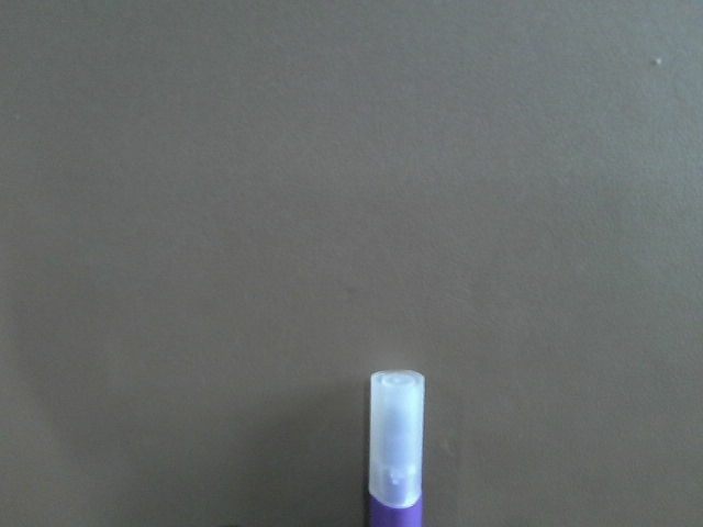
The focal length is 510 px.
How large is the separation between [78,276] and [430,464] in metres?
0.12

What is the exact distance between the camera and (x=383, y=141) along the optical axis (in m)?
0.15

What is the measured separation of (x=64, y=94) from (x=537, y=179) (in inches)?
5.40

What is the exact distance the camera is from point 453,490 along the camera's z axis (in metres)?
0.16

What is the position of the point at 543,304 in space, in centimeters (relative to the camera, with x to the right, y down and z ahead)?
(5.7, 1.3, 15.3)

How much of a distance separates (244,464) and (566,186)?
128 millimetres

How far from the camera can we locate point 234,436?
0.15 m

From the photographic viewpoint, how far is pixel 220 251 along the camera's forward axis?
0.15 metres

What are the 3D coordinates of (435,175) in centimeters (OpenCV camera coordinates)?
(2.4, -2.5, 14.8)

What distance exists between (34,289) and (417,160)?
0.387ft

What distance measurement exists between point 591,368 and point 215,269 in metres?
0.12

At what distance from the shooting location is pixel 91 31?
0.461ft

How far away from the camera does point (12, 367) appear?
5.95 inches

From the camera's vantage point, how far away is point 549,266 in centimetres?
15.2

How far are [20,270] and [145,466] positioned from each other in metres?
0.07

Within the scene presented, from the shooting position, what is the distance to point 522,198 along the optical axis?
0.489 ft

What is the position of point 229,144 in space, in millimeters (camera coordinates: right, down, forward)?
(-35, -34, 145)

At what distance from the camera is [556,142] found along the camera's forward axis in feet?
0.48
